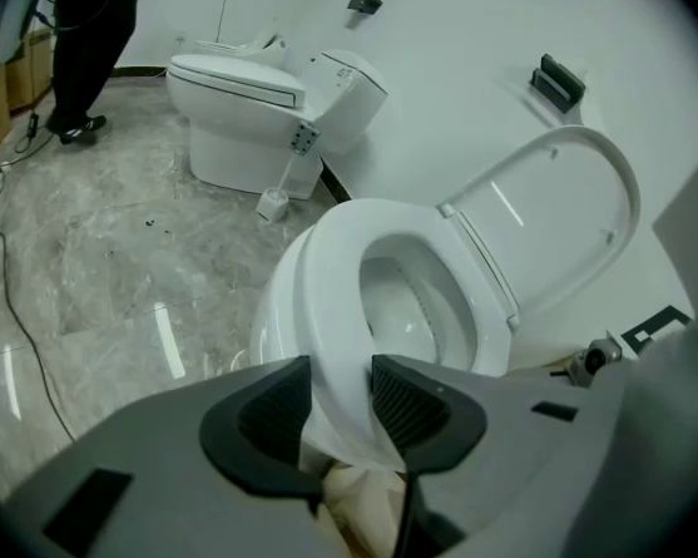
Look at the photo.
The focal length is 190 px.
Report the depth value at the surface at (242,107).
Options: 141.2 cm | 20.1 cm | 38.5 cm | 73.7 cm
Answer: 38.5 cm
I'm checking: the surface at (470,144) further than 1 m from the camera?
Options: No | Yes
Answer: No
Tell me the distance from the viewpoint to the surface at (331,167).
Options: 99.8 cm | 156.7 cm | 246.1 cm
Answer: 99.8 cm
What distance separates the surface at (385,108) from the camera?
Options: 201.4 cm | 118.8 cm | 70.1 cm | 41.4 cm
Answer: 70.1 cm
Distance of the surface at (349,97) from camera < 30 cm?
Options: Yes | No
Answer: No
